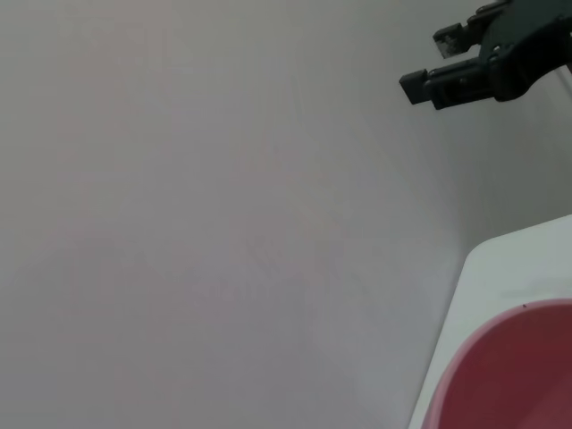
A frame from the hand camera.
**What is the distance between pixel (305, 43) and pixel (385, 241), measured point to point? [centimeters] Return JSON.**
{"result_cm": 22.3}

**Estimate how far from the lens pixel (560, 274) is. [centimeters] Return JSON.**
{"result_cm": 51.2}

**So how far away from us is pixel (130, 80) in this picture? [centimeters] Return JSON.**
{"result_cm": 41.1}

